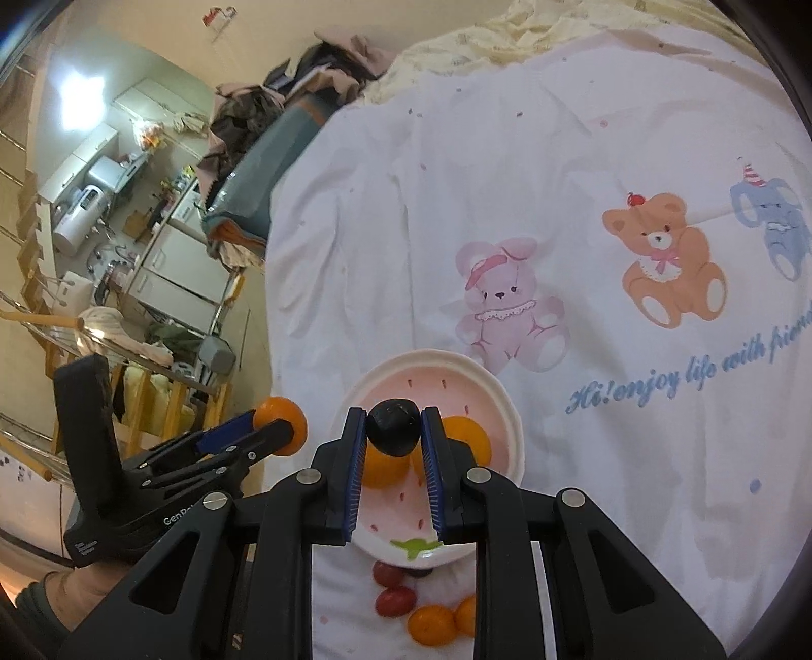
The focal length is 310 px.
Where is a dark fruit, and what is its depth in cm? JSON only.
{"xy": [394, 427], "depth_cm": 11.5}
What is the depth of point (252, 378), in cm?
154.1
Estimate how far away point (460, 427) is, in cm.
22.4
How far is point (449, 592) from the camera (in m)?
0.198
